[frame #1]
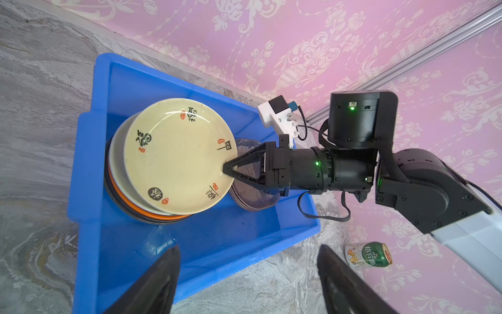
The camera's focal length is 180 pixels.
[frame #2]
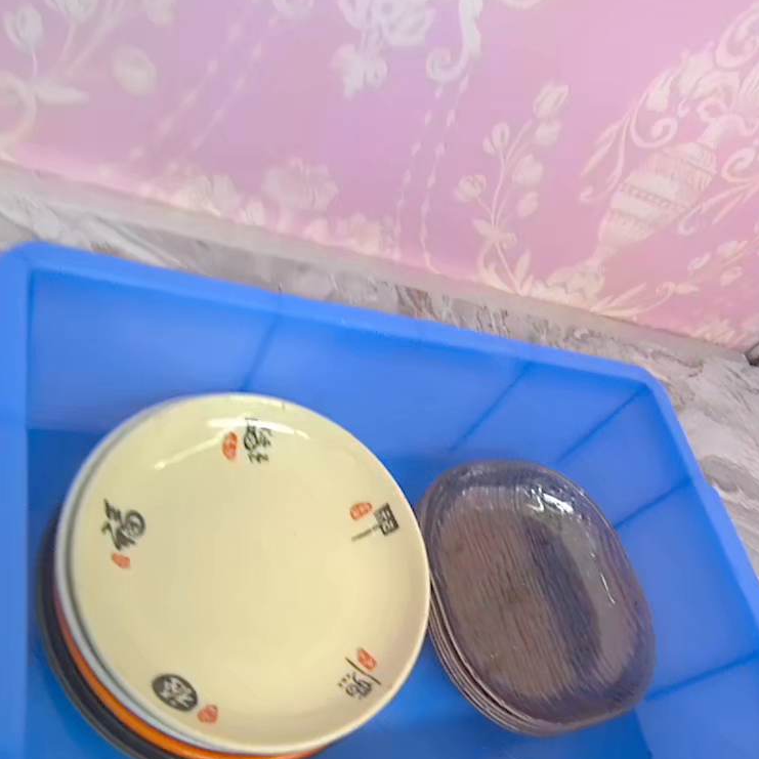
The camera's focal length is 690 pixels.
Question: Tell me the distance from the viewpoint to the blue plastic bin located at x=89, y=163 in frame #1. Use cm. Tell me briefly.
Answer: I'd estimate 14.8cm.

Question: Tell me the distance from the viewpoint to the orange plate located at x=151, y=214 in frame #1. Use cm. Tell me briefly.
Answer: 21.3cm.

